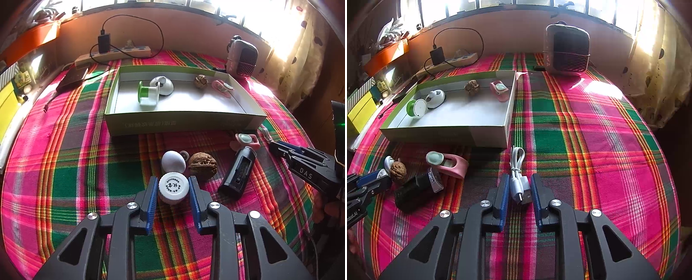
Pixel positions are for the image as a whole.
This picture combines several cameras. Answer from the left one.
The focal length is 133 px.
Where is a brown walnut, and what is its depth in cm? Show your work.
Location: (202, 165)
Edge pixels: (189, 158), (214, 175)
Apparent size = √((214 − 189)² + (175 − 158)²) = 30 px
Physical size ≈ 3.0 cm
Depth = focal length × physical size ÷ apparent size = 133 × 3.0 ÷ 30 = 13.3 cm
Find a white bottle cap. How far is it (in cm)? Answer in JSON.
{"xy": [173, 187], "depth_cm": 10.9}
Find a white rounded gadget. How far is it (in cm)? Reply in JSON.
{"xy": [164, 85], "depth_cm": 20.5}
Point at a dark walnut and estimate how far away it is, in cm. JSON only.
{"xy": [201, 81], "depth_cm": 22.7}
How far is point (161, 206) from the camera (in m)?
0.115
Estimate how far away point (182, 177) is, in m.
0.115
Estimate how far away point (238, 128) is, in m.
0.189
